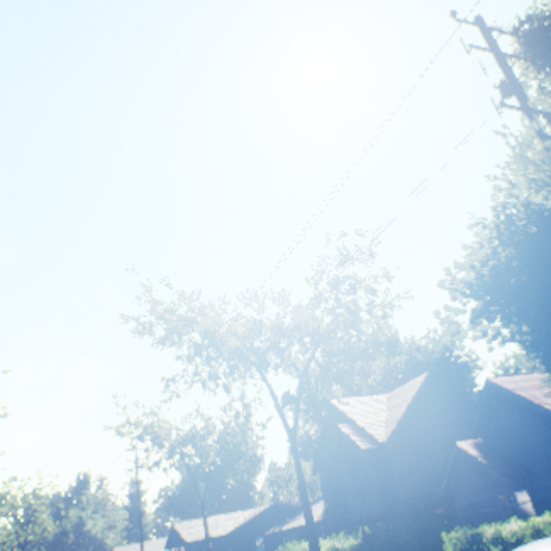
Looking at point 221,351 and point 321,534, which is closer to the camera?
point 221,351

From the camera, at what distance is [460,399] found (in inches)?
1620

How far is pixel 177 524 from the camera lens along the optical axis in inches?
2517

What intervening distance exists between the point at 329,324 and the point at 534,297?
20.2 m

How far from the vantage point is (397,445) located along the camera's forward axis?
37321mm

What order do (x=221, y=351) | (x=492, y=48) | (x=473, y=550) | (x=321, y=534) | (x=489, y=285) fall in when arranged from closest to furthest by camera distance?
(x=492, y=48) < (x=489, y=285) < (x=473, y=550) < (x=221, y=351) < (x=321, y=534)

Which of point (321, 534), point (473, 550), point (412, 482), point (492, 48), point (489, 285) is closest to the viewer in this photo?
point (492, 48)

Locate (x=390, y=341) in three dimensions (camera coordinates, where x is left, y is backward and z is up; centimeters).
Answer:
(-1578, -7475, -868)

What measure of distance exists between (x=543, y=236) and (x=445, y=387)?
1169 inches

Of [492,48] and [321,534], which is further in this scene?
[321,534]

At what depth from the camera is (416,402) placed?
39495mm

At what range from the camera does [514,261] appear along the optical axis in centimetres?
1261

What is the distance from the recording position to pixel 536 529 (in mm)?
15007

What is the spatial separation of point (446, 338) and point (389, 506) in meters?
43.1

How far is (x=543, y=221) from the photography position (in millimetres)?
12981

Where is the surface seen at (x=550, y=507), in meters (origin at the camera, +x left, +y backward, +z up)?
(-12.63, -25.73, -10.53)

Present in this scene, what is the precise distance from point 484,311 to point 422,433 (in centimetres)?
2745

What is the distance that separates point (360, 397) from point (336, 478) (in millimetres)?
6304

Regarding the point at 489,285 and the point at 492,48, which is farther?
the point at 489,285

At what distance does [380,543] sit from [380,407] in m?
12.8

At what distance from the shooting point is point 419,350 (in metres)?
78.1

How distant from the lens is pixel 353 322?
101 feet

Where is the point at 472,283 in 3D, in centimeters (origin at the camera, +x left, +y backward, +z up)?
(-512, -1412, -16)
